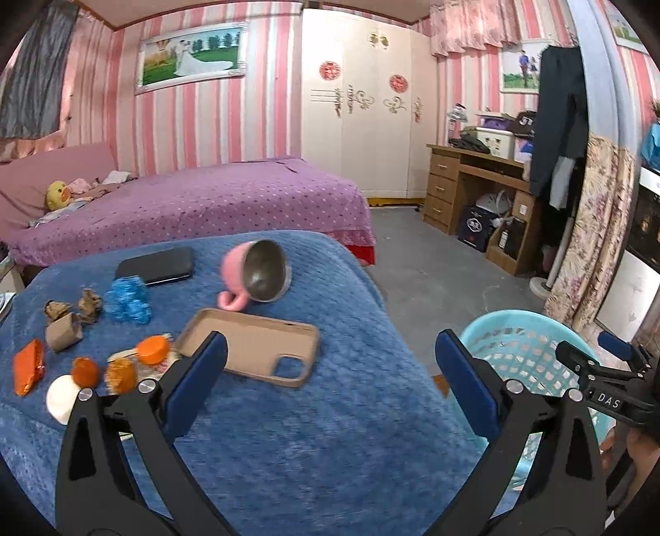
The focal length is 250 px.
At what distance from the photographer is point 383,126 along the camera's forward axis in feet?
7.620

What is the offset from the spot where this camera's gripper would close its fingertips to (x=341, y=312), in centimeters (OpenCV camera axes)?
(1.4, 2.4, 16.4)

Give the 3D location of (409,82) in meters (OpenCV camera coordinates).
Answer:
(0.867, -1.951, 2.168)

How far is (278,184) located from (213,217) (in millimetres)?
321

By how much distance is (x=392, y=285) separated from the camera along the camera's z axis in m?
1.311

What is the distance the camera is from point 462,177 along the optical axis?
1785 mm

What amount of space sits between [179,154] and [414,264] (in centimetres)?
267.9

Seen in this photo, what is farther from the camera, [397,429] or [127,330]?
[127,330]

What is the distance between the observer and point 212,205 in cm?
92.3

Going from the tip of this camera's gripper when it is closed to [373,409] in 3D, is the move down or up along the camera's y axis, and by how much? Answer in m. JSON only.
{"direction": "down", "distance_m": 0.086}

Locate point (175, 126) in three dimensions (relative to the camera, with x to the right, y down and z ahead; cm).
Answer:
(-173.2, -152.7, 217.8)

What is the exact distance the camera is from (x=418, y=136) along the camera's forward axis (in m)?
2.476

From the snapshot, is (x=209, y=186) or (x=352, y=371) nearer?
(x=352, y=371)

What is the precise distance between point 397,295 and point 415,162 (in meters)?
1.969

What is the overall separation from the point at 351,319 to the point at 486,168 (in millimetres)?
1905

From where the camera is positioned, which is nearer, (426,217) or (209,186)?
(209,186)

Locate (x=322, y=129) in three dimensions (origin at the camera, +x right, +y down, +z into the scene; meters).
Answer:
(-0.067, -1.248, 2.175)

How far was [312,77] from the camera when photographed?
1913 millimetres

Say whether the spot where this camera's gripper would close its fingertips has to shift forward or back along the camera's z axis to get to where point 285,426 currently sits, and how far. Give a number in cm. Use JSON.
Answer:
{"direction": "forward", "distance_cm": 3.9}

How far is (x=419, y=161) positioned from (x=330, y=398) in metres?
2.898

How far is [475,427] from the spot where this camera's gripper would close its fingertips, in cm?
8.7

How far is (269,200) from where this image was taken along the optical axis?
975 millimetres

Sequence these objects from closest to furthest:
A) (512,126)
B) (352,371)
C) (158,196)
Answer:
(352,371) < (158,196) < (512,126)

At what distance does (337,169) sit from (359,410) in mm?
2441

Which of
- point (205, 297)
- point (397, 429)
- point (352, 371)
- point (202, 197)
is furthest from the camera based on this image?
point (202, 197)

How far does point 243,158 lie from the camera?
2626 mm

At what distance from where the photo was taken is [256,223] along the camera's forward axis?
0.987m
